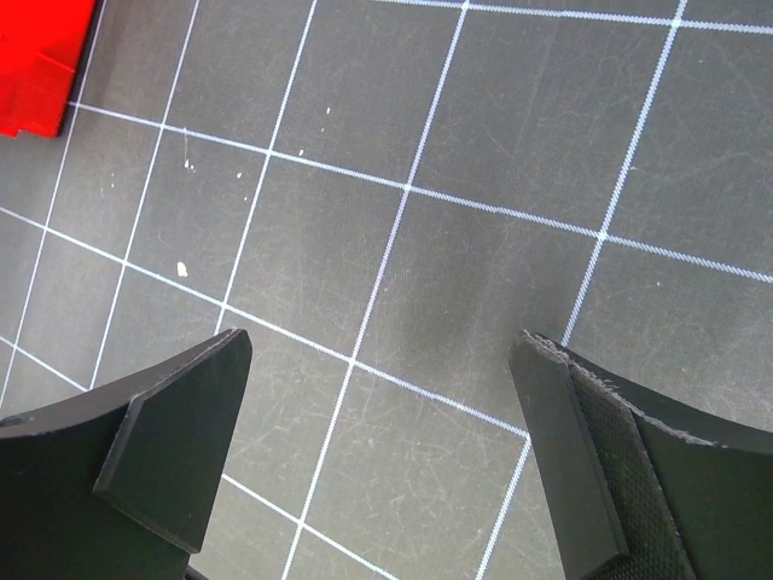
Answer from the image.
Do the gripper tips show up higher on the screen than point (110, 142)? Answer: No.
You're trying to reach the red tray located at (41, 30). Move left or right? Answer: Left.
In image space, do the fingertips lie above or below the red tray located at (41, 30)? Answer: Below.
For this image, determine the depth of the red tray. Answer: 35.7 cm.
